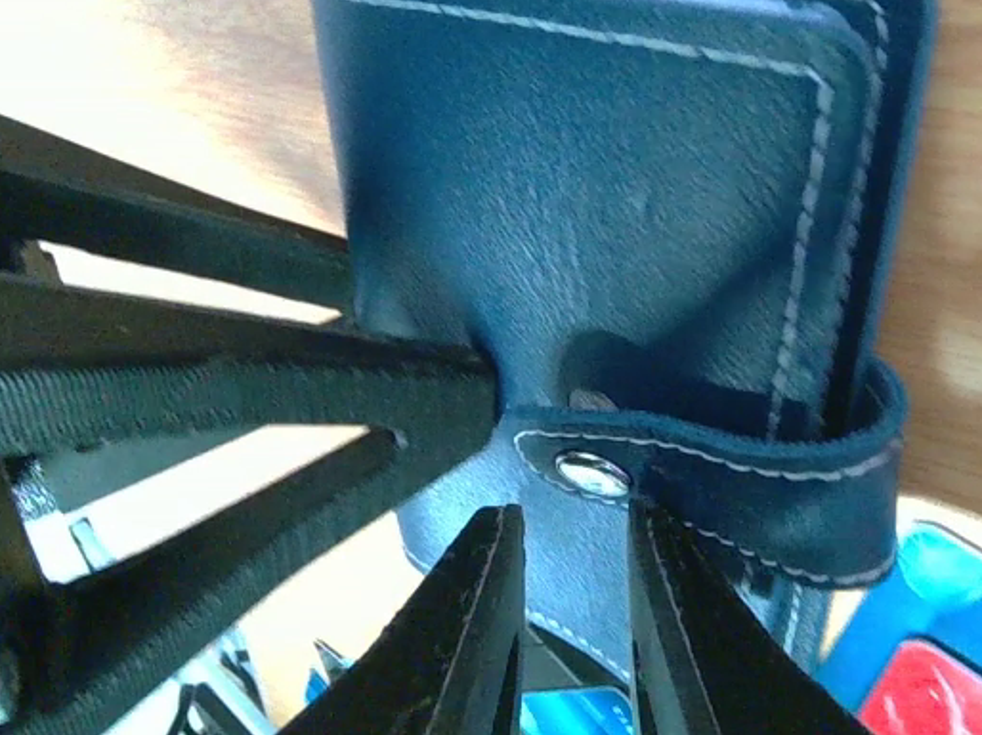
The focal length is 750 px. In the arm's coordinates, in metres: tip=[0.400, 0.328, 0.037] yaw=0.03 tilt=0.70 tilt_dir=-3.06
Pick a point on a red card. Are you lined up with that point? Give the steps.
Red card: pixel (929, 699)
Spot straight below the gripper: (603, 518)
Offset right in the image ~ 0.040 m
Offset up in the image ~ -0.018 m
Image right, in the arm's axes = (cos(yaw), sin(yaw)) = (cos(0.03), sin(0.03)) = (1.000, 0.030)
Image up, in the arm's axes = (-sin(yaw), cos(yaw)) = (-0.030, 1.000)
Move = offset right * image right + offset up * image up = 0.040 * (1.000, 0.030) + (-0.018) * (-0.030, 1.000) = (0.041, -0.017) m
Target = tip + move = (0.400, 0.328) + (0.041, -0.017) = (0.441, 0.311) m
Length of the move = sqrt(0.041**2 + (-0.017)**2) = 0.044 m
Lined up (within 0.02 m)? 0.044 >= 0.02, so no
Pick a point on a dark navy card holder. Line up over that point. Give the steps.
Dark navy card holder: pixel (623, 165)
Spot straight below the gripper: (603, 518)
Offset right in the image ~ 0.001 m
Offset up in the image ~ 0.049 m
Image right, in the arm's axes = (cos(yaw), sin(yaw)) = (cos(0.03), sin(0.03)) = (1.000, 0.030)
Image up, in the arm's axes = (-sin(yaw), cos(yaw)) = (-0.030, 1.000)
Move = offset right * image right + offset up * image up = 0.001 * (1.000, 0.030) + 0.049 * (-0.030, 1.000) = (0.000, 0.049) m
Target = tip + move = (0.400, 0.328) + (0.000, 0.049) = (0.400, 0.377) m
Length of the move = sqrt(0.000**2 + 0.049**2) = 0.049 m
Lined up to begin with (within 0.02 m)? 0.049 >= 0.02, so no
